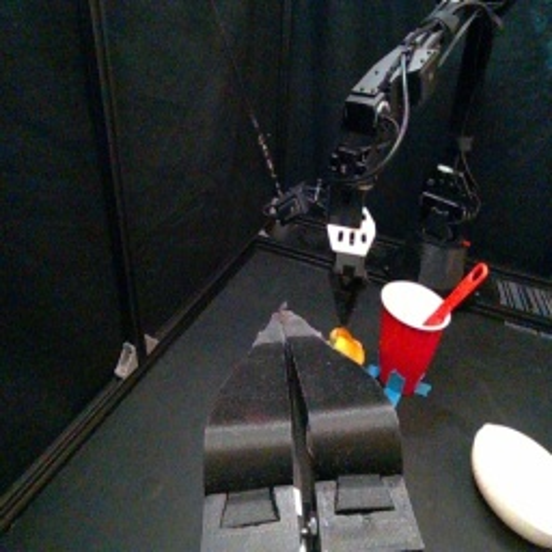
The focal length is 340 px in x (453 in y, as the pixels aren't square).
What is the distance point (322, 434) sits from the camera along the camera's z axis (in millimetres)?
71

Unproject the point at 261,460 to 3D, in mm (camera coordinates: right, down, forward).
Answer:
(-3, 28, 70)

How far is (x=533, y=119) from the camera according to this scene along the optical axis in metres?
0.807

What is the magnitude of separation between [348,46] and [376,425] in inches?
38.59

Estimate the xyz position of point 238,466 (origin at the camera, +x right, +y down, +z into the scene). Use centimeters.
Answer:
(-0.8, 2.9, 7.0)

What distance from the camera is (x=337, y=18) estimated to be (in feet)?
2.929

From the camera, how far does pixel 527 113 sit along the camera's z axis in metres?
0.808

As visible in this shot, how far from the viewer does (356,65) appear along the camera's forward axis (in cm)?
90.9

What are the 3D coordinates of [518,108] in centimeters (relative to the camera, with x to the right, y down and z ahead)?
(58.6, -30.9, 81.1)

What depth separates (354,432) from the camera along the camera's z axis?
0.071 metres

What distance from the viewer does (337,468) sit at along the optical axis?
7.1 centimetres

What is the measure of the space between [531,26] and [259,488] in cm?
101.0

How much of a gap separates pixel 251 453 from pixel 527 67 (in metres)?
1.006

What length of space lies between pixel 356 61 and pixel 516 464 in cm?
78.5

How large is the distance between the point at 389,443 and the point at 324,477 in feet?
0.049

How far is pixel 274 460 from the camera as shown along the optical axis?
0.070 meters

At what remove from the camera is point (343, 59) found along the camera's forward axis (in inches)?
36.05
